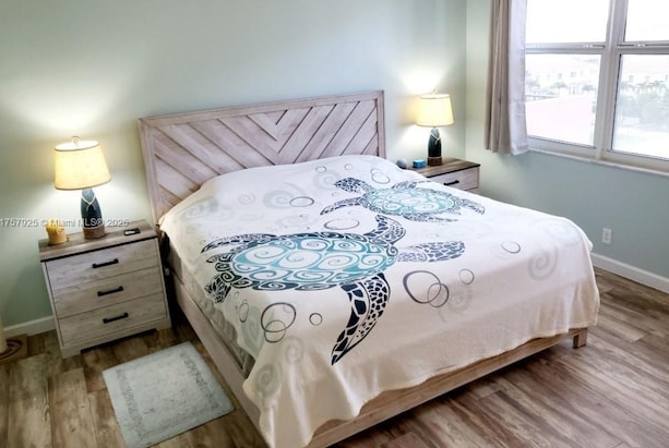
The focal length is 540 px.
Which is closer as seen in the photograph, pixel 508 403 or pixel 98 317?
pixel 508 403

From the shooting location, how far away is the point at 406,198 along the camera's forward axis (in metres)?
3.26

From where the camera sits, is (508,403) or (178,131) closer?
(508,403)

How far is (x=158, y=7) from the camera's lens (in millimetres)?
3203

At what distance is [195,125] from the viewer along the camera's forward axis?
3.40m

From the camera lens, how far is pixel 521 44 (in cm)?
382

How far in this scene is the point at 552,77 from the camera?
384 centimetres

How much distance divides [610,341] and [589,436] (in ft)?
2.63

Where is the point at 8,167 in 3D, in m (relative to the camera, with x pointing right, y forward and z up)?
(-1.83, 3.01, 0.32)

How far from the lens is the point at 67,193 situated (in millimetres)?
3189

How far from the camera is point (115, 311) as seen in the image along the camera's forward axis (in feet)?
10.1

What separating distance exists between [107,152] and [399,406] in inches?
89.7

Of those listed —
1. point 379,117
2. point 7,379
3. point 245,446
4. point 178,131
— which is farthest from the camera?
point 379,117

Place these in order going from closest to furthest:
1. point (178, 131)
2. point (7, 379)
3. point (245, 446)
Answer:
point (245, 446) < point (7, 379) < point (178, 131)

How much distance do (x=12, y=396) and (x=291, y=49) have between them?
2639mm

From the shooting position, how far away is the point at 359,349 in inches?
80.0

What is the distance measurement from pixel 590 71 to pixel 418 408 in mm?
2522

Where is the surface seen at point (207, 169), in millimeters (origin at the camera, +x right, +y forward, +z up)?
(-828, 3504, 357)

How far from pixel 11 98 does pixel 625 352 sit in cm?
354

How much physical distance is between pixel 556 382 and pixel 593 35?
7.46ft

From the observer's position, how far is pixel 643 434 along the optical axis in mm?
2178

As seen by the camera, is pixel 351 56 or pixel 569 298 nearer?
pixel 569 298

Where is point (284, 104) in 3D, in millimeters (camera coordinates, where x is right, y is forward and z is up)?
(-343, 3659, 821)
